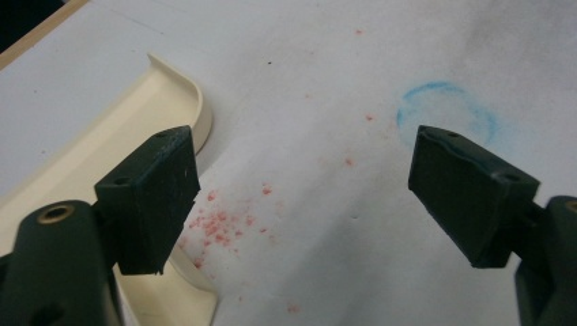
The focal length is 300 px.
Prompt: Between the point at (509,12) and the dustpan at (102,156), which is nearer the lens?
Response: the point at (509,12)

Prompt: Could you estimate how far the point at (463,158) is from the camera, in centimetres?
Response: ~7.7 centimetres

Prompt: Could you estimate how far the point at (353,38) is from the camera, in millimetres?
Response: ~195 millimetres

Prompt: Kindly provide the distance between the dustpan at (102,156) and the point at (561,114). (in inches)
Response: ~10.3 inches

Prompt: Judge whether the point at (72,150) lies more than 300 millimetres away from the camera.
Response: no

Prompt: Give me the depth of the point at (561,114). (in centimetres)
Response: ~13.7 centimetres

